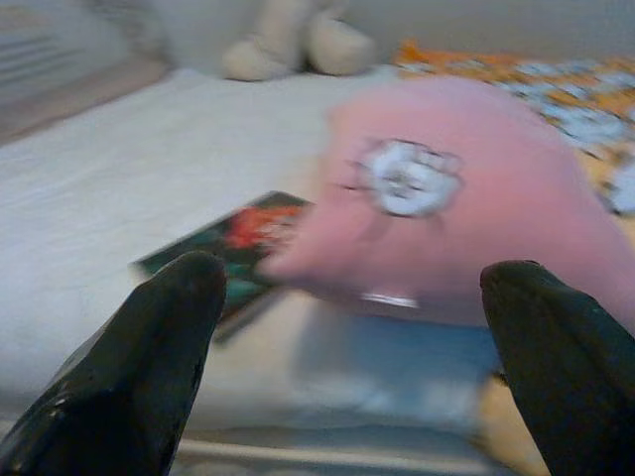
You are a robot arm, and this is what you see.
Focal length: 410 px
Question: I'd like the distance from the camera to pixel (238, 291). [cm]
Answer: 36.0

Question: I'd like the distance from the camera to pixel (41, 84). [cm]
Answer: 90.7

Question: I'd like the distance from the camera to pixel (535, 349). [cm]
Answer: 7.8

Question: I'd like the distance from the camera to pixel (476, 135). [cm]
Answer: 33.1

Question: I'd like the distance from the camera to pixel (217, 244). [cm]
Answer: 42.2

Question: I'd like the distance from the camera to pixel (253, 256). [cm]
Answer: 39.8

